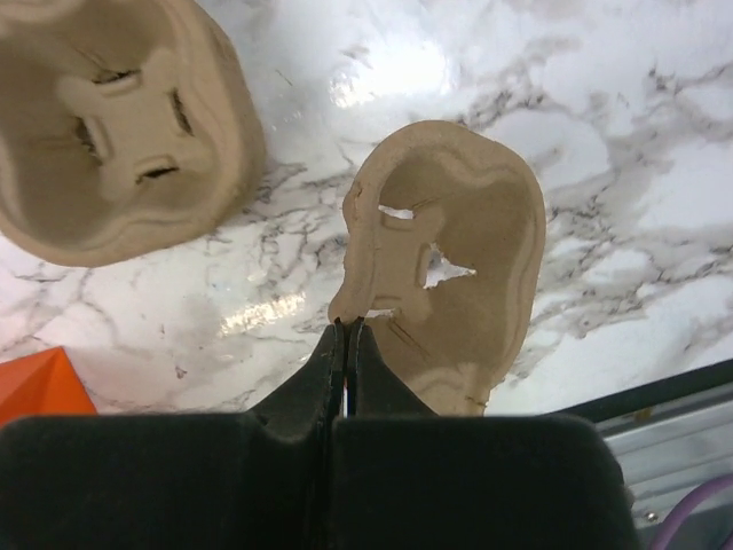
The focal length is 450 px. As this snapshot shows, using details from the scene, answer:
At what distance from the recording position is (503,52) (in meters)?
0.248

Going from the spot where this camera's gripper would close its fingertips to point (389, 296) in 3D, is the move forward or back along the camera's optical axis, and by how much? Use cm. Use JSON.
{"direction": "forward", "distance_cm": 5.4}

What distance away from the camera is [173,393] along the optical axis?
29.3 centimetres

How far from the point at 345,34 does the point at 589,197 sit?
0.172 meters

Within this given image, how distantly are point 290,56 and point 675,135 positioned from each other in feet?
0.754

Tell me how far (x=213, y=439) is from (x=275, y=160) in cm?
24.1

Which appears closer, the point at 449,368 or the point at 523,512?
the point at 523,512

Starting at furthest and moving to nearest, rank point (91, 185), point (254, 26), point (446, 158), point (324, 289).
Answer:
point (324, 289), point (254, 26), point (91, 185), point (446, 158)

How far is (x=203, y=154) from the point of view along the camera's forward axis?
0.211m

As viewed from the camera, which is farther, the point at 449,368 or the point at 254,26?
the point at 254,26

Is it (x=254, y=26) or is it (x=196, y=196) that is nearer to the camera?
(x=196, y=196)

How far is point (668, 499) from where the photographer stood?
342 mm

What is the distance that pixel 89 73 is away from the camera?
0.637ft

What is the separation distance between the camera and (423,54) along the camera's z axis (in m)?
0.246

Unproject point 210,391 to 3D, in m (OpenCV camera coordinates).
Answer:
(-0.105, 0.075, 0.295)

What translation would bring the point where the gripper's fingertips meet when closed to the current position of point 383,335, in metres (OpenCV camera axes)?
(0.012, 0.005, 0.043)

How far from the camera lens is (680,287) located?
294mm

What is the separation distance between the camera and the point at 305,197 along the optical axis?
0.263 m

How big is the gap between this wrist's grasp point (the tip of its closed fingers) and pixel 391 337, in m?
0.046

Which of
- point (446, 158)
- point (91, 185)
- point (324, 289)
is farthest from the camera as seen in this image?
point (324, 289)

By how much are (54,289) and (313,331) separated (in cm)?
15.8

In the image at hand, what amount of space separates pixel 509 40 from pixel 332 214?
13.8cm

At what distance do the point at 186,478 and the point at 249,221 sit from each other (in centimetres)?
24.6

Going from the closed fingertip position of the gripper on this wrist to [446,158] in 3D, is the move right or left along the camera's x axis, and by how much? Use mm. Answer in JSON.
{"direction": "right", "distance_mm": 34}

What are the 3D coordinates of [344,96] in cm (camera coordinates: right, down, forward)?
(-1.4, -10.0, 24.9)

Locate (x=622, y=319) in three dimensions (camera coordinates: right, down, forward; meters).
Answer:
(0.169, 0.028, 0.298)

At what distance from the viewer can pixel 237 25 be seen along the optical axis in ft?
0.775
